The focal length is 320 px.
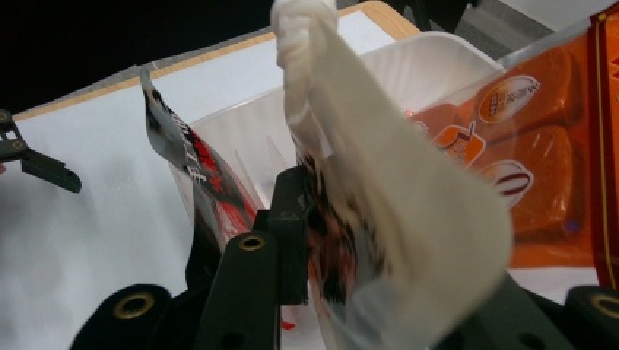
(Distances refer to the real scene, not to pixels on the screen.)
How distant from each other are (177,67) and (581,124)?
38.3 centimetres

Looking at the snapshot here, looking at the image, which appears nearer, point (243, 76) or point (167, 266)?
point (167, 266)

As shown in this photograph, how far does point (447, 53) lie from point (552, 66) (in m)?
0.09

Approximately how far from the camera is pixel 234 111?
209mm

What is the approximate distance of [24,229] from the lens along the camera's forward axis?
26.1cm

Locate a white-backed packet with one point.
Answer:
(380, 146)

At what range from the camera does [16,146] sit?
0.22 meters

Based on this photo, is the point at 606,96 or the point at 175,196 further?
the point at 175,196

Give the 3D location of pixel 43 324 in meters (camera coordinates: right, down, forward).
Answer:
(-0.188, 0.106, 0.224)

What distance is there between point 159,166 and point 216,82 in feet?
0.39

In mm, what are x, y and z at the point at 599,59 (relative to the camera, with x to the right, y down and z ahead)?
(147, -59, 160)

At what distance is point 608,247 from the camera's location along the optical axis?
0.11 meters

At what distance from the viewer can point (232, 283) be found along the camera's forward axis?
2.40 inches

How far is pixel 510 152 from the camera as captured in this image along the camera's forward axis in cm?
16.6

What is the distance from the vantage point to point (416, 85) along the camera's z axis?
29.0cm

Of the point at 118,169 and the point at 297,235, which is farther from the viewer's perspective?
the point at 118,169

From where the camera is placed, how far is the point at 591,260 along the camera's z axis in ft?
0.37

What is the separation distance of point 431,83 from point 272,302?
278mm
